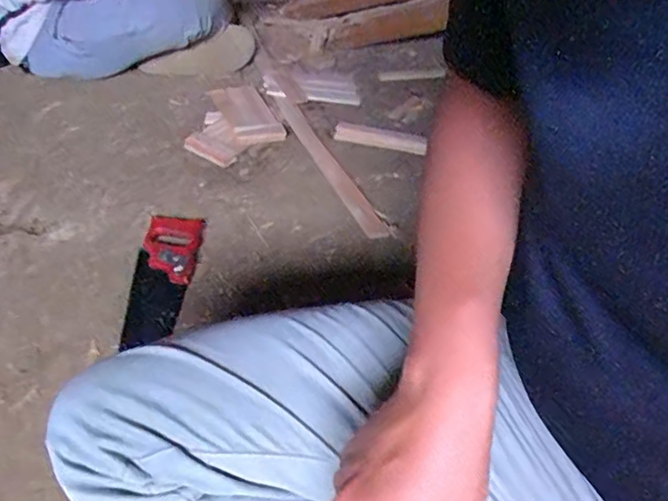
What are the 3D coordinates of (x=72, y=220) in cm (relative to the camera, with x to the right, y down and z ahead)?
(-45.1, -5.1, 94.0)

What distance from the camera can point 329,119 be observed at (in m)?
1.093

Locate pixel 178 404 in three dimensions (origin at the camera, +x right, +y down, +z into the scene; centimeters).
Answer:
(-10.9, 10.8, 38.1)

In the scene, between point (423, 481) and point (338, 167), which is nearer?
point (423, 481)

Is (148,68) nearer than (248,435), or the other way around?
(248,435)

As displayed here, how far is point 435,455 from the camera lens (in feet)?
0.935

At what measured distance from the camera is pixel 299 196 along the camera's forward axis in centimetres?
94.2

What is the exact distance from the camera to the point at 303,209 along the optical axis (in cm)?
91.6

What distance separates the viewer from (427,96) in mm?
1150

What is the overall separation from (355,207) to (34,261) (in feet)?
1.741

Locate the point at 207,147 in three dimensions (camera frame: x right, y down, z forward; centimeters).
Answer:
(-23.9, -19.5, 102.5)

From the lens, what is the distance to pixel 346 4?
133.5 cm

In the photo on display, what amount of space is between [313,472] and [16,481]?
0.438 meters

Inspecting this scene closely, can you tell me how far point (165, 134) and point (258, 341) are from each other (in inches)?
30.91

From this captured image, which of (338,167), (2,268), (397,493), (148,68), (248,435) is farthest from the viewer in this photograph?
(148,68)

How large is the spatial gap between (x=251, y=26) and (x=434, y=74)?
482 millimetres

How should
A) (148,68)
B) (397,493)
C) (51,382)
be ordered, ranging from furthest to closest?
(148,68), (51,382), (397,493)

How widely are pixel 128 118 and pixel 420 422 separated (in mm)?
1023

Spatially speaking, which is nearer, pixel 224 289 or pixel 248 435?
pixel 248 435

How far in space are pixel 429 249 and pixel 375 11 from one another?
112.9 centimetres

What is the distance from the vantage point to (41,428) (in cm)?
67.5

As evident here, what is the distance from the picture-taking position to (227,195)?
3.105 feet

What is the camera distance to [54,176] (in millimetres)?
1000
